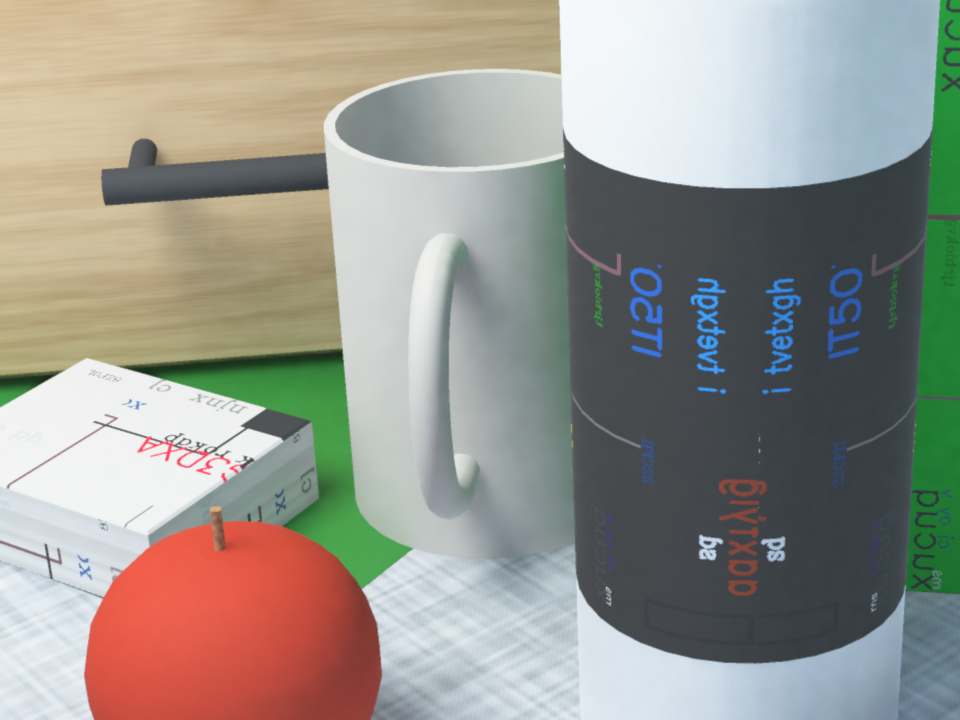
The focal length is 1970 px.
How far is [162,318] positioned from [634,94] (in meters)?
0.296

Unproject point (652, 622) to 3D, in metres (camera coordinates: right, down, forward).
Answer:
(0.038, 0.057, 0.430)

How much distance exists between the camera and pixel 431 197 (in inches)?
19.58

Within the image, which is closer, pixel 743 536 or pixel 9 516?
pixel 743 536

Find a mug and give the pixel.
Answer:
[494, 317]

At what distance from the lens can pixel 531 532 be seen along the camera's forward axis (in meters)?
0.541

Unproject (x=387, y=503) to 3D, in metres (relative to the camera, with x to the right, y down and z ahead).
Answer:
(-0.026, 0.040, 0.550)

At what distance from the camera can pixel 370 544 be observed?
0.553 meters

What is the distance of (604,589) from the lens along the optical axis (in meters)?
0.439

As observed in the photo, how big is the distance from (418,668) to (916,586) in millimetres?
133

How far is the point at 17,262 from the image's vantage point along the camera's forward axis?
2.057ft

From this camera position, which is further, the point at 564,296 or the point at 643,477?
the point at 564,296

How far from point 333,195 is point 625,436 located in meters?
0.143

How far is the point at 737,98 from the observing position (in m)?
0.369

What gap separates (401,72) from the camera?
2.002ft

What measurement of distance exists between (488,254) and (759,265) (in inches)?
5.11

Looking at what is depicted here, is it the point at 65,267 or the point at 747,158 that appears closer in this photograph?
the point at 747,158

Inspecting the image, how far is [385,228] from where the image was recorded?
50.8 cm
